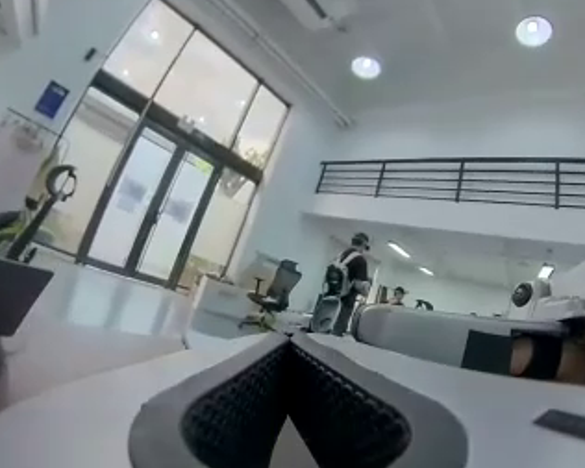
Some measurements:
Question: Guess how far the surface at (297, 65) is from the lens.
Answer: ~457.4 centimetres

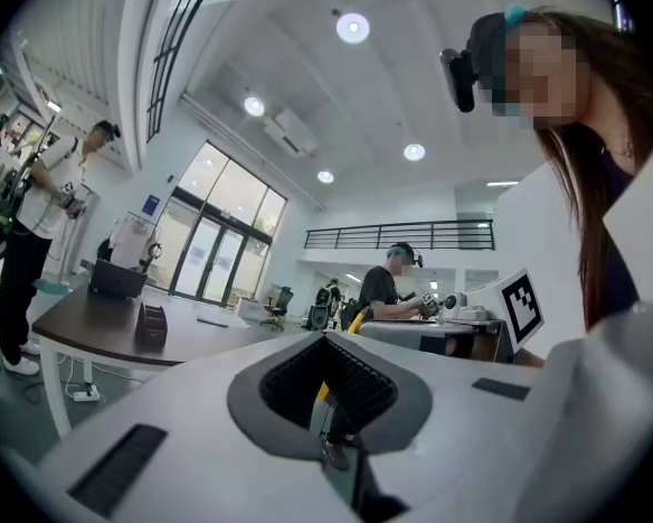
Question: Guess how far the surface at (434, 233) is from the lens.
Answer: ~385.3 centimetres

